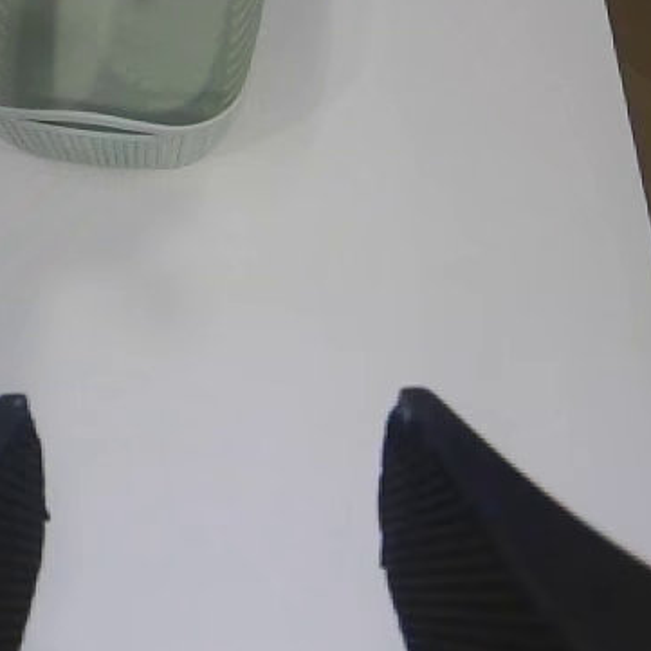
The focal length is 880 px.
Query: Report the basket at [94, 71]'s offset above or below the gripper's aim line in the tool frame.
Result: 5.6cm down.
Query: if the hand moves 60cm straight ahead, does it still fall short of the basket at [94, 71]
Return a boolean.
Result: False
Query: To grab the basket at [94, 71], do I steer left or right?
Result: Left.
